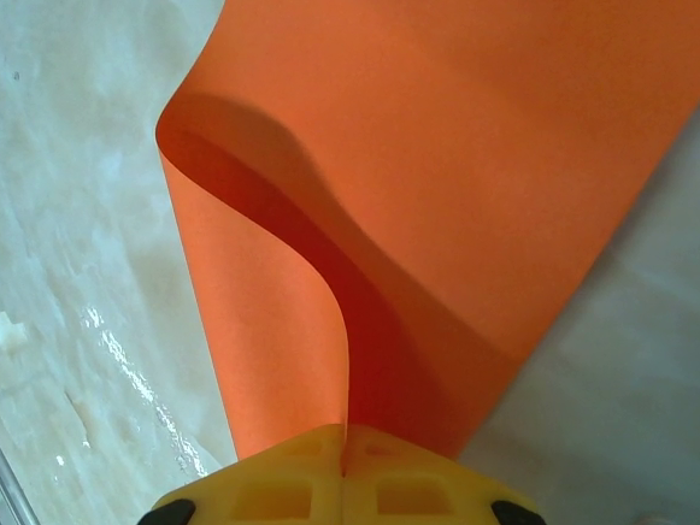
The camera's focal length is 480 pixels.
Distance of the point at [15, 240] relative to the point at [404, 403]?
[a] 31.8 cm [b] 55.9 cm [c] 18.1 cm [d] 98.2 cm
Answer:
c
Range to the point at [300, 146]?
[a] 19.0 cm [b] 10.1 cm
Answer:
b
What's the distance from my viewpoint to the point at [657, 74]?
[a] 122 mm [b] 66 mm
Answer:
b
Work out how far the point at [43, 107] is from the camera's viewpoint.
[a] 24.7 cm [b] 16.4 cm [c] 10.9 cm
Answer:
b
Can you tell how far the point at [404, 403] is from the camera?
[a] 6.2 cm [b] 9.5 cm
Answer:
b
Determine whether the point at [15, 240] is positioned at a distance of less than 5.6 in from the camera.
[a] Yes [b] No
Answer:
b
